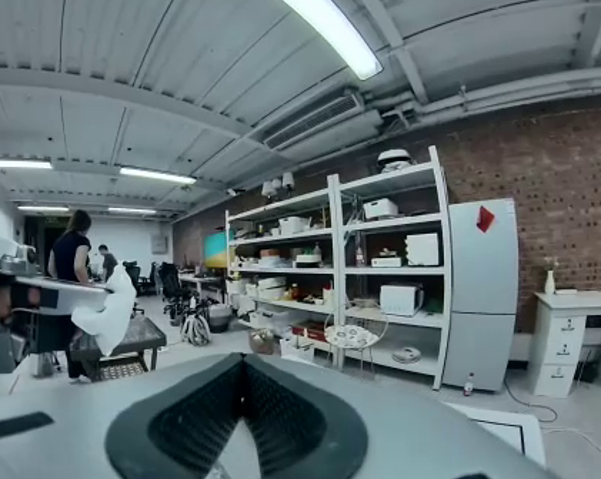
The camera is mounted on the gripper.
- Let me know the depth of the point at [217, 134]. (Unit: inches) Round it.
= 104
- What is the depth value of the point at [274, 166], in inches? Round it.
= 143
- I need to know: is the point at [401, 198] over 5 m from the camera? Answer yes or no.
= no
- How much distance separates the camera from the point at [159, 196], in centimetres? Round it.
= 461
